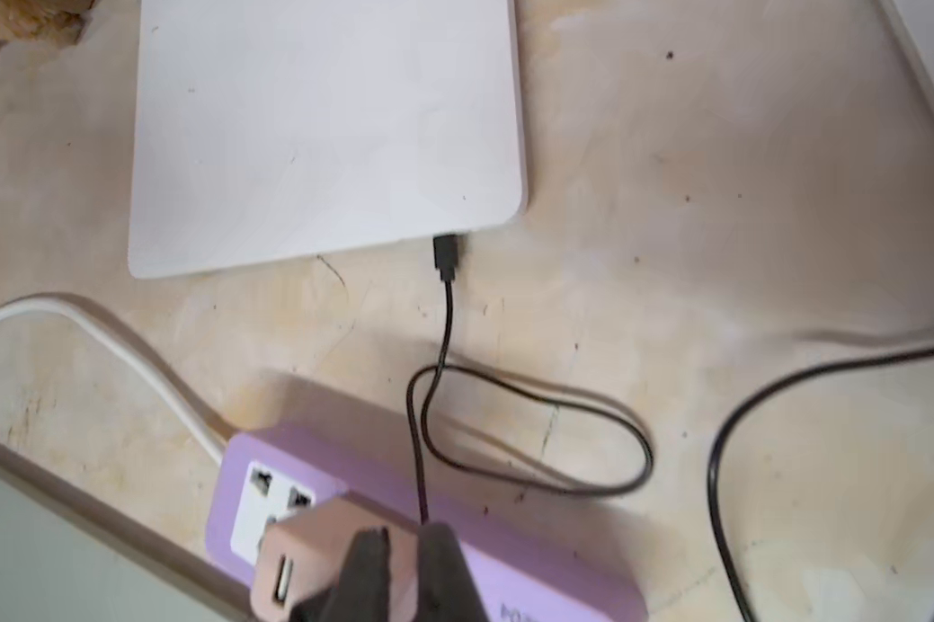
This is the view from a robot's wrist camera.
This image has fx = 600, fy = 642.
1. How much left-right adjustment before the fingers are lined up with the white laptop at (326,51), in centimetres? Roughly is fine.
Left by 3 cm.
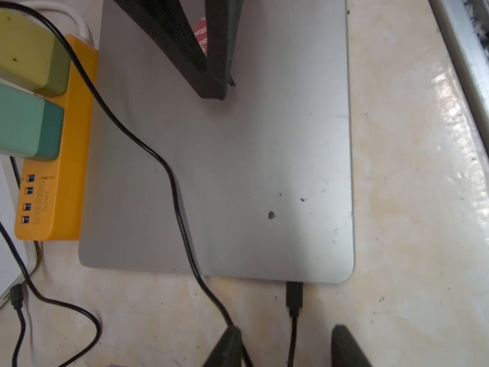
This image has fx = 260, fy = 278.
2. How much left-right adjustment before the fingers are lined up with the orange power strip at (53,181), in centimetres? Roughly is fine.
Left by 17 cm.
